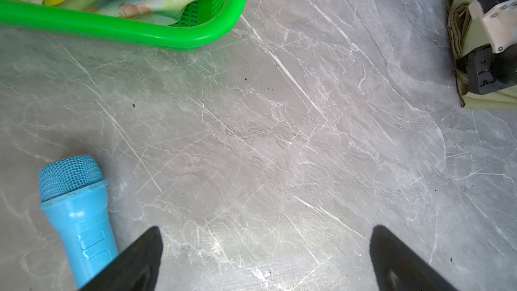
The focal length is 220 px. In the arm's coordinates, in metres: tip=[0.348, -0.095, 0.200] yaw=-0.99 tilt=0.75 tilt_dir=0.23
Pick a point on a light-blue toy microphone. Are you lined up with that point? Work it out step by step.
Light-blue toy microphone: at (73, 191)
Where the gripper would land if it went straight down: (223, 194)
Error right in the image ≈ -0.132 m
Error up in the image ≈ 0.011 m
Image right, in the arm's axes = (cos(yaw), sin(yaw)) = (cos(-0.99), sin(-0.99)) = (0.549, -0.836)
Image up, in the arm's axes = (-sin(yaw), cos(yaw)) = (0.836, 0.549)
Move = error right × image right + error up × image up = -0.132 × (0.549, -0.836) + 0.011 × (0.836, 0.549) = (-0.063, 0.116) m
Goal = tip + move = (0.348, -0.095) + (-0.063, 0.116) = (0.285, 0.021) m
Length of the move = √((-0.063)² + 0.116²) = 0.132 m
Lined up (within 0.02 m)? 0.132 ≥ 0.02, so no
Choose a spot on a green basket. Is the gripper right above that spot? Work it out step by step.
Green basket: at (218, 16)
Where the gripper would land if it went straight down: (223, 194)
Error right in the image ≈ -0.021 m
Error up in the image ≈ 0.160 m
Image right, in the arm's axes = (cos(yaw), sin(yaw)) = (cos(-0.99), sin(-0.99)) = (0.549, -0.836)
Image up, in the arm's axes = (-sin(yaw), cos(yaw)) = (0.836, 0.549)
Move = error right × image right + error up × image up = -0.021 × (0.549, -0.836) + 0.160 × (0.836, 0.549) = (0.122, 0.105) m
Goal = tip + move = (0.348, -0.095) + (0.122, 0.105) = (0.470, 0.010) m
Length of the move = √(0.122² + 0.105²) = 0.161 m
Lined up (within 0.02 m)? 0.161 ≥ 0.02, so no
